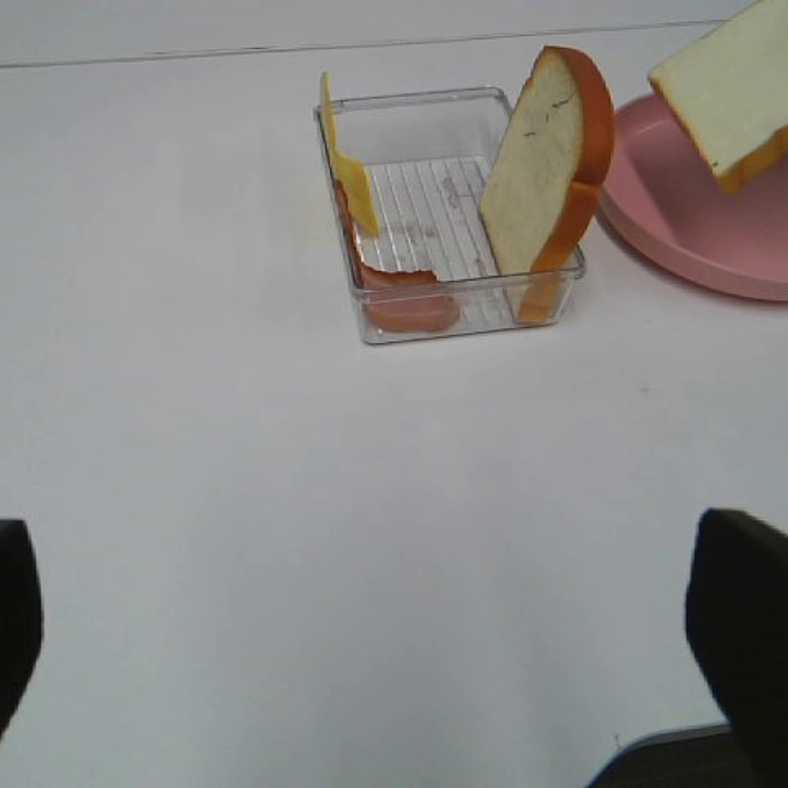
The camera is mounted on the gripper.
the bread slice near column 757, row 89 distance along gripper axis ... 14.8 in.
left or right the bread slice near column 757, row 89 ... Right.
